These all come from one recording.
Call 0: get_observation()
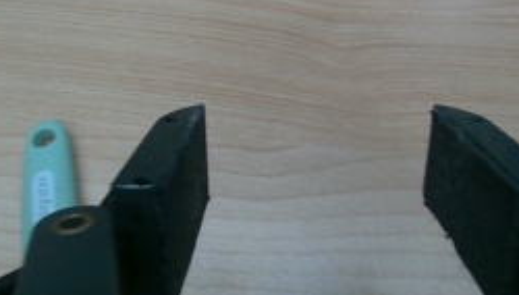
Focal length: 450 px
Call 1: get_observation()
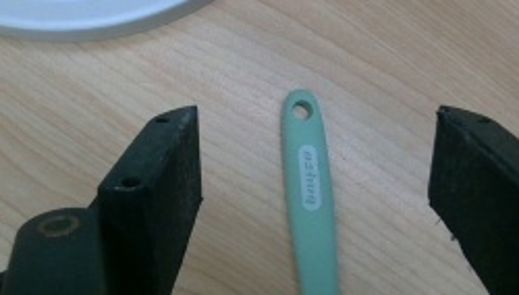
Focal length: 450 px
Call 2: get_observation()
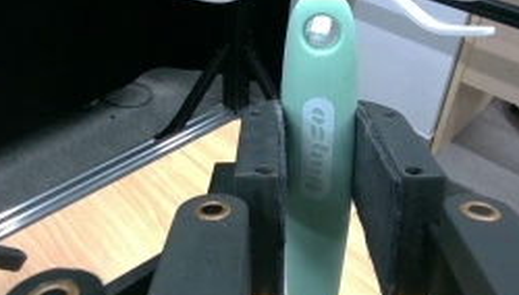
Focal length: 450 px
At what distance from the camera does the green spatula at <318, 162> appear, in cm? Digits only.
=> 10.3
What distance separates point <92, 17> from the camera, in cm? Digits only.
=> 149.4
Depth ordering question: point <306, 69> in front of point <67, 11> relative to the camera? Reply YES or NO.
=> YES
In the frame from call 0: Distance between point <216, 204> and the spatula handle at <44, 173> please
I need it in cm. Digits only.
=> 5.8
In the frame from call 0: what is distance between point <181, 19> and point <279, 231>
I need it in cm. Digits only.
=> 10.3
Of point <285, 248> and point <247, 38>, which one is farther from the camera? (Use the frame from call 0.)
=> point <247, 38>
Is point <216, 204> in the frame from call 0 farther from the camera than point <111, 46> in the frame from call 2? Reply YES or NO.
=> NO
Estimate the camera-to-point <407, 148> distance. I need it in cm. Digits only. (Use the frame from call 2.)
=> 8.3
